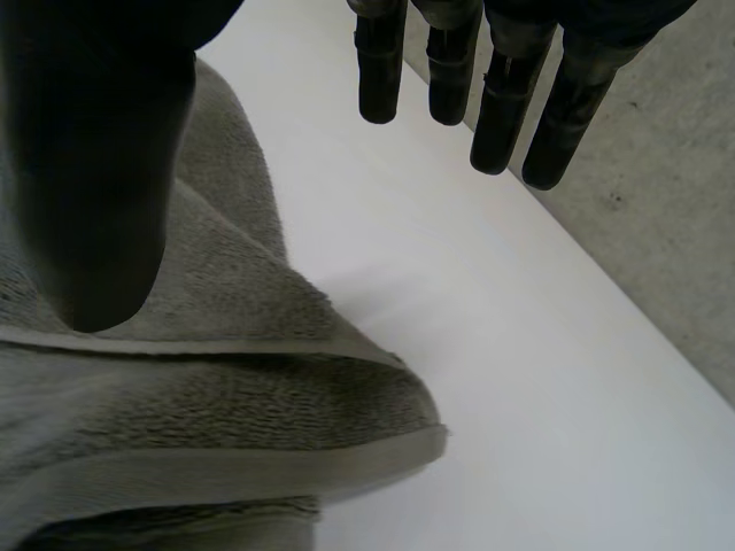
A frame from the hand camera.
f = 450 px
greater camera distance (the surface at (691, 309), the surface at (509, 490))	The surface at (691, 309)
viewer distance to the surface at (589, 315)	0.512 metres
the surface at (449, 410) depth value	0.325 metres
